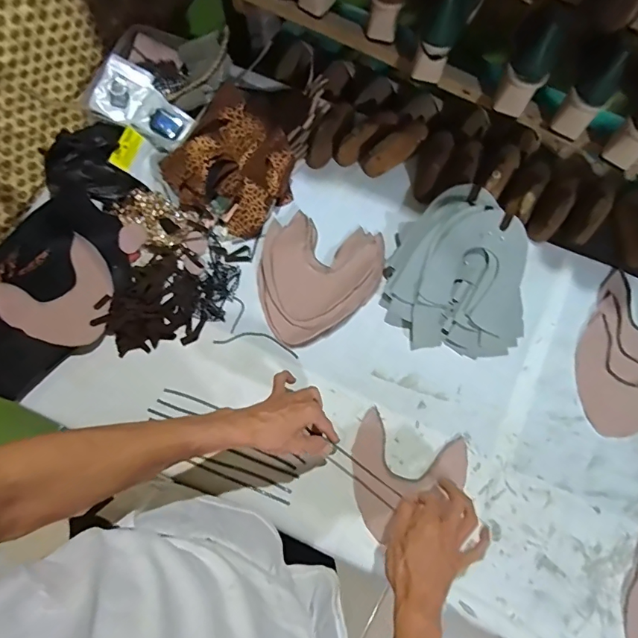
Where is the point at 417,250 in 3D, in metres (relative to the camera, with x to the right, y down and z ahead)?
(0.151, -0.105, 0.683)

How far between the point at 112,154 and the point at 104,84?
0.138 meters

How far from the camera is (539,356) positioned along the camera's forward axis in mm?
691

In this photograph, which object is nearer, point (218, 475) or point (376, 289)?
point (218, 475)

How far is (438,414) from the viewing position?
0.665 metres

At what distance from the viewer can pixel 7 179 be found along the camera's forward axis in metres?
0.782

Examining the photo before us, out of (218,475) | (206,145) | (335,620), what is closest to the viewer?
(335,620)

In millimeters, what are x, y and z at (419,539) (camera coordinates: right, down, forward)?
(117, 258, 516)

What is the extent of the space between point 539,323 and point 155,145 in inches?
27.24

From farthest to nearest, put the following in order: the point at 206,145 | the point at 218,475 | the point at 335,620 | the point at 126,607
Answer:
the point at 206,145, the point at 218,475, the point at 335,620, the point at 126,607

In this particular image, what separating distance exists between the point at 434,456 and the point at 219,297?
408 millimetres

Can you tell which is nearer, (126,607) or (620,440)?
(126,607)

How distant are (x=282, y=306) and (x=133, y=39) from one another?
547 millimetres

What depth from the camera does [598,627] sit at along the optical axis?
59.1 cm

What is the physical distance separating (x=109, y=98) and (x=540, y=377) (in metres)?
0.824

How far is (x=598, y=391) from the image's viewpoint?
68.7cm

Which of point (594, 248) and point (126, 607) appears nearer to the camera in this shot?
point (126, 607)

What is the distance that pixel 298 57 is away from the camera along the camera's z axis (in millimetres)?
877

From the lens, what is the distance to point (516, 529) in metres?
0.613

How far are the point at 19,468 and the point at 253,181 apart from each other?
1.655 feet

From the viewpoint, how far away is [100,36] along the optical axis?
79.7cm

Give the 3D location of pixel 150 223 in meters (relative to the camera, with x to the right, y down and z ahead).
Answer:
(-0.275, -0.157, 0.724)

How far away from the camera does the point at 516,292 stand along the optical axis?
653mm
